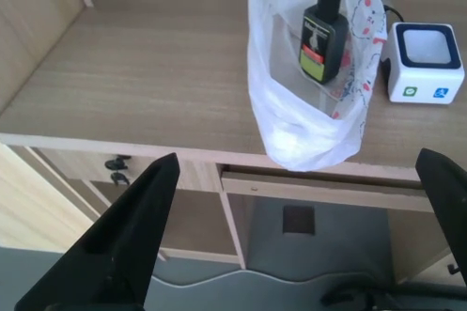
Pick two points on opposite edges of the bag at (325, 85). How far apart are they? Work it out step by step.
Physical size ≈ 13.8 cm
Endpoints: (248, 85), (372, 85)
Size in pixels = 372 - 248 = 124 px
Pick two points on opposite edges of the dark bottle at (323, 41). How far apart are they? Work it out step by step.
Physical size ≈ 6.1 cm
Endpoints: (302, 39), (344, 43)
Size in pixels = sqrt((344 - 302)^2 + (43 - 39)^2) = 42 px
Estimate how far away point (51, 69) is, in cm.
49.2
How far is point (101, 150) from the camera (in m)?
0.43
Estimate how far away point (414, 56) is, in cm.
42.7
